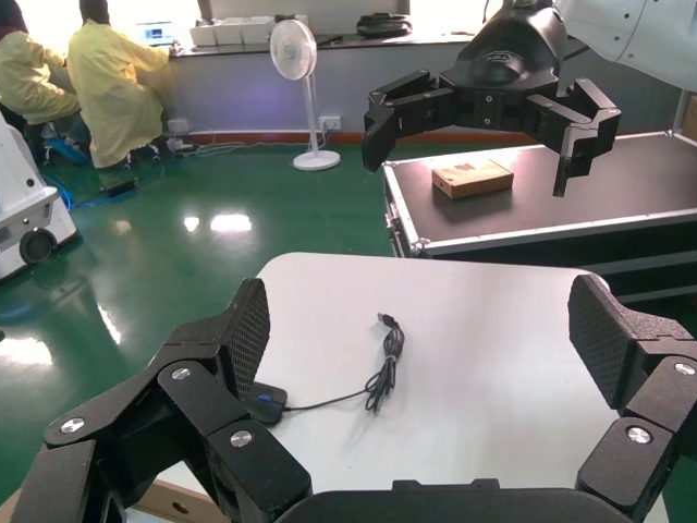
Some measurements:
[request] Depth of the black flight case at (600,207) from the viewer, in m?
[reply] Estimated at 1.416 m.
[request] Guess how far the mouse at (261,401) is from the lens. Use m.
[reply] Close to 0.596 m.
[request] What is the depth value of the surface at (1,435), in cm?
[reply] That's 150.2 cm.
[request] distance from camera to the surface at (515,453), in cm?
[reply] 50.1 cm or so.
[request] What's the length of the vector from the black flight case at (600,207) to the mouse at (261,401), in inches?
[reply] I get 49.6 in.
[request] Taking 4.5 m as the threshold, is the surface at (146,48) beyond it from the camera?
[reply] Nope
